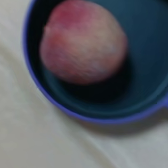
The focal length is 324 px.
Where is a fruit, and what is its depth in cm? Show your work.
Position in the image: (82, 40)
Opposite edges: (45, 25), (122, 62)
Apparent size = √((122 - 45)² + (62 - 25)²) = 85 px
Physical size ≈ 6.8 cm
Distance = focal length × physical size / apparent size = 324 × 6.8 / 85 = 25.9 cm
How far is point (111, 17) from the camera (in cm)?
25.6
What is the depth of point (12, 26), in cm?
30.6
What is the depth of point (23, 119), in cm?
30.7
